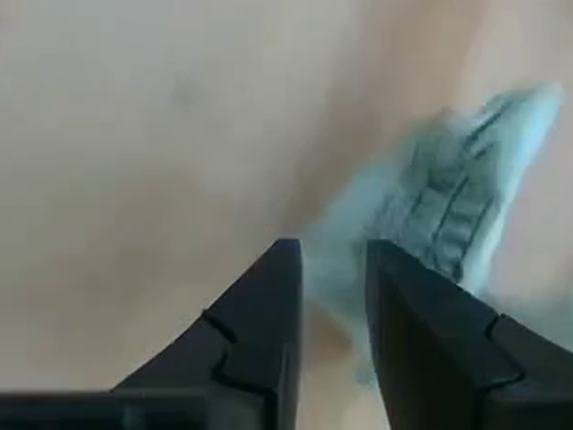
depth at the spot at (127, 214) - 11.0 centimeters.
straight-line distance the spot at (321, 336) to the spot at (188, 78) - 5.6 centimeters.
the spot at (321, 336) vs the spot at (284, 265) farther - The spot at (321, 336).
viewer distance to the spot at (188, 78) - 11.3 centimeters.
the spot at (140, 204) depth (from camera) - 11.0 centimeters.
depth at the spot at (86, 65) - 10.8 centimeters.
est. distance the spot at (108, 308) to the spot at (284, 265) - 3.6 centimeters.
